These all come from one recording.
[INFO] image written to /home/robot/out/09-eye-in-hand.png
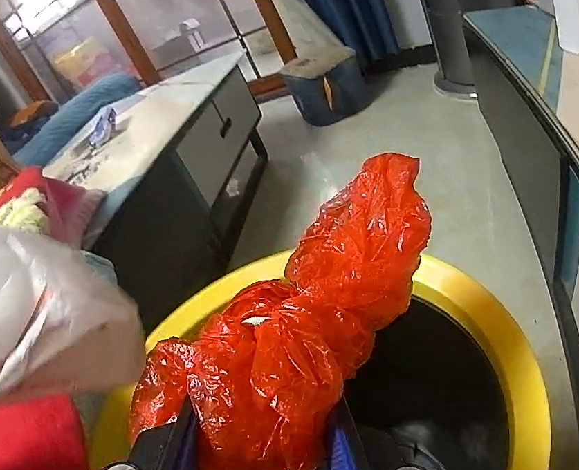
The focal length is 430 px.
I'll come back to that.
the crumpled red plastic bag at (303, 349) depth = 4.2 inches.
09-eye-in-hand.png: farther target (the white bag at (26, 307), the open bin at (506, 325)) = The open bin.
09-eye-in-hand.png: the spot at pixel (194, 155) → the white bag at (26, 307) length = 39.2 inches.
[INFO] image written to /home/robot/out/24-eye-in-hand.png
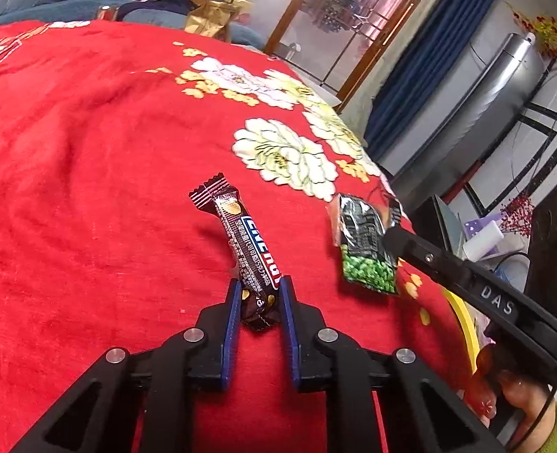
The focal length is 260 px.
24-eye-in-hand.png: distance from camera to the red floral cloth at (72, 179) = 4.3 inches.
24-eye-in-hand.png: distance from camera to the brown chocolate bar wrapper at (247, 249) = 4.5 inches.
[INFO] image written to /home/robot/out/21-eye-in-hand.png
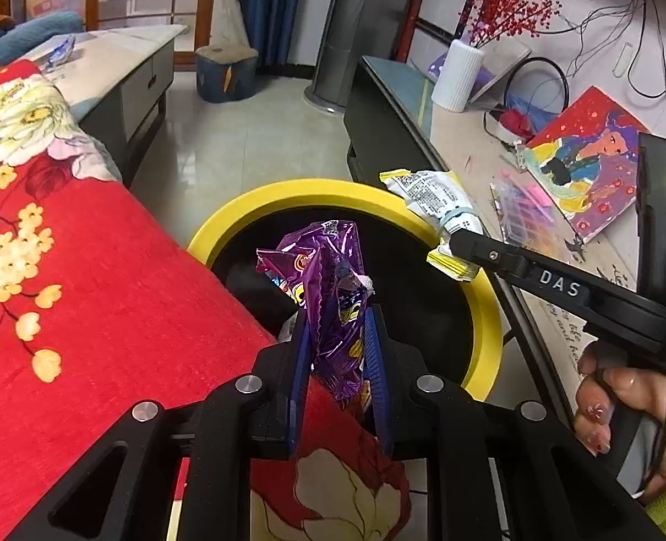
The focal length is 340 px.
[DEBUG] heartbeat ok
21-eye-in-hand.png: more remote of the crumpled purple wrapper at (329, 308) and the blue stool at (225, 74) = The blue stool.
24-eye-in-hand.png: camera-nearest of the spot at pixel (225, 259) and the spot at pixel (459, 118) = The spot at pixel (225, 259).
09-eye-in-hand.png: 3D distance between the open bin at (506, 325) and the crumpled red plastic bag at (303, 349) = 5.8 inches.
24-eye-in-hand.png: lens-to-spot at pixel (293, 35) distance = 72.2 inches.
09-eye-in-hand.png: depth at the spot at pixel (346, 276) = 5.1 inches.
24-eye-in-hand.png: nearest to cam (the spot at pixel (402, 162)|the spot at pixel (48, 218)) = The spot at pixel (48, 218).
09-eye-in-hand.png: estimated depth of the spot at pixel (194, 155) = 42.4 inches.
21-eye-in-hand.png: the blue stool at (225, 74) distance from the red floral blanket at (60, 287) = 60.8 inches.
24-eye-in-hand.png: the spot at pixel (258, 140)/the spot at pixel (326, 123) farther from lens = The spot at pixel (326, 123).
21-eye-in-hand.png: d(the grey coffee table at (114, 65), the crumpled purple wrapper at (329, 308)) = 39.6 inches.
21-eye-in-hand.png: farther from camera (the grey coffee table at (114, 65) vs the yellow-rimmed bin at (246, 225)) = The grey coffee table.
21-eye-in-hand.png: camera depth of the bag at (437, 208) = 9.0 inches.
